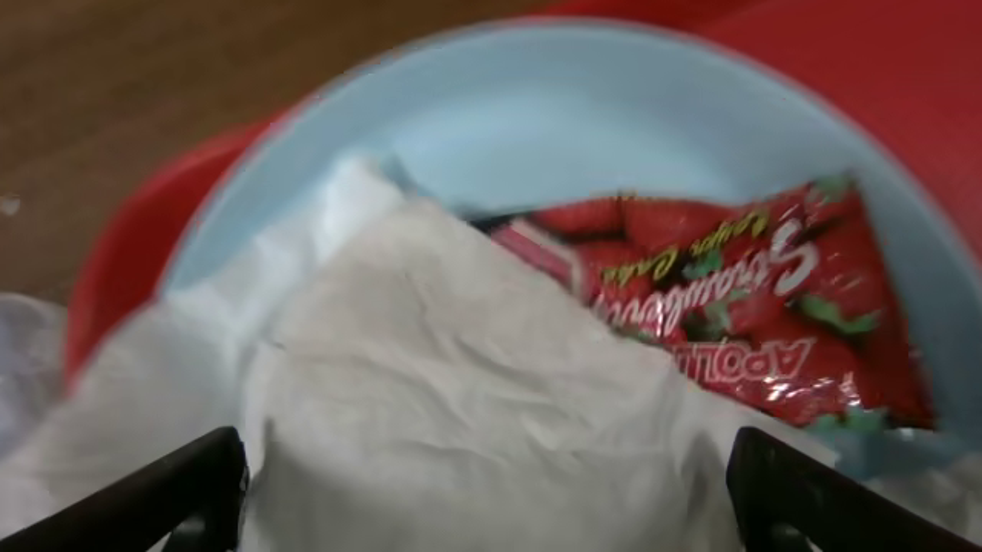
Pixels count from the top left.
Input: Toward which side of the photo does the red-and-white wrapper at column 737, row 321 have to be moved to sit in line with the gripper?
Output: Left
Input: the spot where the red-and-white wrapper at column 737, row 321 is: what camera-relative move (left/right, up/down, forward/back) gets the light blue plate at column 616, row 124 there? Measure in cm.
Output: 2.0 centimeters right, 4.9 centimeters down, 2.3 centimeters back
Input: If the crumpled white napkin at column 459, row 382 stays put, which way does the red-and-white wrapper at column 737, row 321 go to reach it, right or left?
Output: Left
Input: Hey, if I nudge the gripper 2 centimeters forward, are the fingertips going to end up past the crumpled white napkin at column 459, row 382?
Output: Yes
